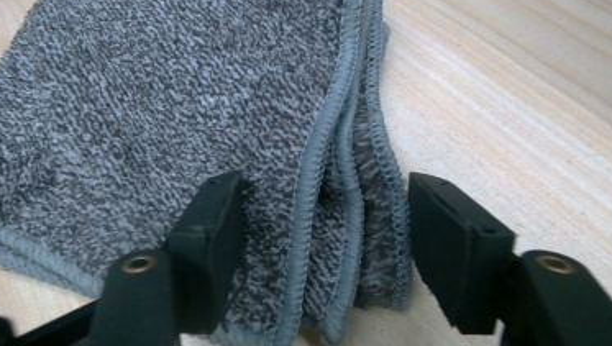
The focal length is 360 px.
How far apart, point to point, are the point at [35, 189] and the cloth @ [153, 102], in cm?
4.8 cm
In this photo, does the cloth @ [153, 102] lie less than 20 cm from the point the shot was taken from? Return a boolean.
true
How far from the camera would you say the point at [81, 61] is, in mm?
123 mm
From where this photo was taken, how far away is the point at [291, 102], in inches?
4.2 in
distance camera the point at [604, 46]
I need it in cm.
14.1 cm
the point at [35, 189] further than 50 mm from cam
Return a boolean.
true
